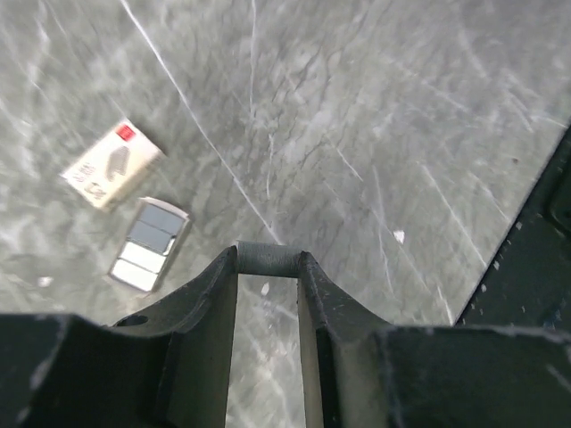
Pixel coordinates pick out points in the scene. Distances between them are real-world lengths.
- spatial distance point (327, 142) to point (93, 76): 17.0 cm
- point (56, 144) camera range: 23.1 cm
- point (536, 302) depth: 26.8 cm
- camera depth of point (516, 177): 27.9 cm
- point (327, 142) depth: 25.8 cm
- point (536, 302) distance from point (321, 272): 24.3 cm
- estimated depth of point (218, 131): 24.7 cm
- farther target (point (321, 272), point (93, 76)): Point (93, 76)
